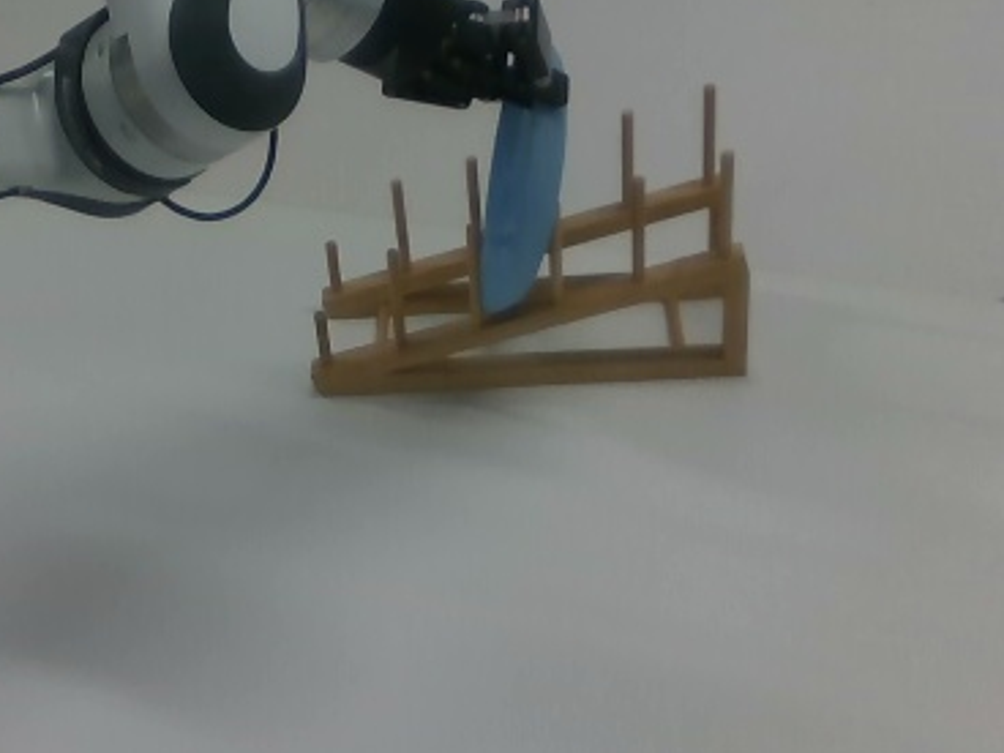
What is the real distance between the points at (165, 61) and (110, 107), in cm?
5.0
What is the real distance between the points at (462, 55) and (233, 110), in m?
0.216
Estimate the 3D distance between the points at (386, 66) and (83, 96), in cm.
19.6
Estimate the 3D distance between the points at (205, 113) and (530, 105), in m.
0.312
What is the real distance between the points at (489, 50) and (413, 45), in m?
0.062
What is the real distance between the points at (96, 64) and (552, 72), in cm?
32.4
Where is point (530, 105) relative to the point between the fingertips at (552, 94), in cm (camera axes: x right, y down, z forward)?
-1.5, 0.8, -0.5
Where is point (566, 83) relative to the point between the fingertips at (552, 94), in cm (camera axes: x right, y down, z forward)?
0.5, -0.4, -2.1
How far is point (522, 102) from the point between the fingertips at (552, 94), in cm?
2.4
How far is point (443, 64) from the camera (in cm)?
101.7
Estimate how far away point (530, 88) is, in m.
1.040
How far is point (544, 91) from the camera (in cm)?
104.6
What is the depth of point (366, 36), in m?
0.954
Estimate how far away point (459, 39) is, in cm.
98.5
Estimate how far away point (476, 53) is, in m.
0.999
